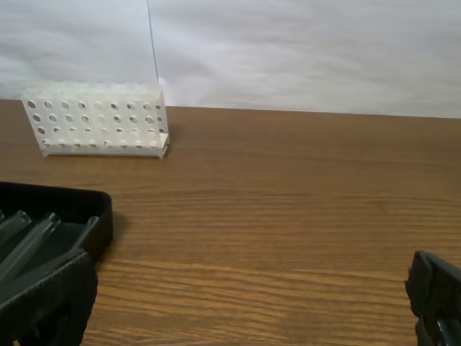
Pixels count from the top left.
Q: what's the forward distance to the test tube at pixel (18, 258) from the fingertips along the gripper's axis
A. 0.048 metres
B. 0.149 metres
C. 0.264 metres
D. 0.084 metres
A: B
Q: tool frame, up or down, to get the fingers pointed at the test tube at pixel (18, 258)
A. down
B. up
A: A
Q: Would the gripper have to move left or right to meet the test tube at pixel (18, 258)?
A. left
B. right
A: A
